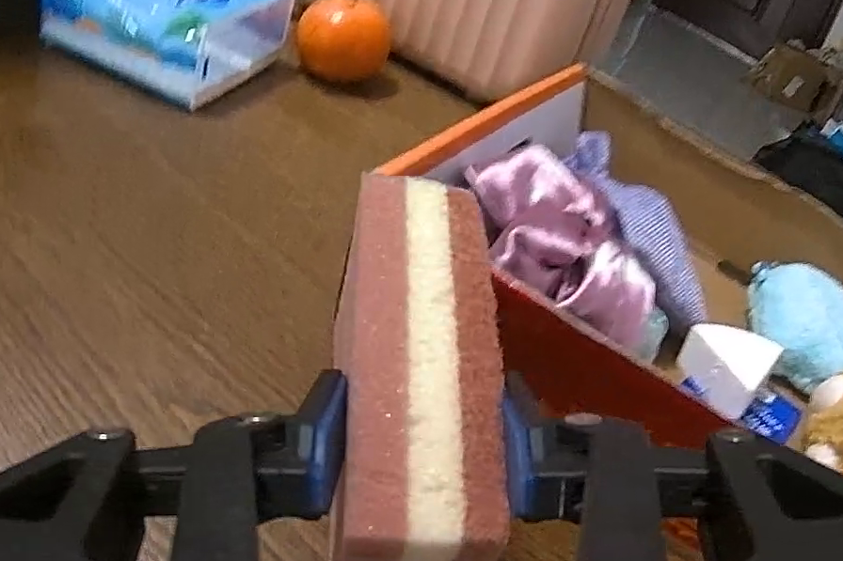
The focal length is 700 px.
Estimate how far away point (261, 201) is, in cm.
33.4
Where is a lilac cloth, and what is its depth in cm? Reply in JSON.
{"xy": [557, 241], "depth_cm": 22.5}
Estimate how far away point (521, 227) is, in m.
0.226
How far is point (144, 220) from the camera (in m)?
0.299
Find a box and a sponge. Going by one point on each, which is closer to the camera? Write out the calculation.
Box: at (739, 216), depth ≈ 38.9 cm
Sponge: at (421, 500), depth ≈ 10.6 cm
Compare the depths: 10.6 < 38.9
Closer to the camera: sponge
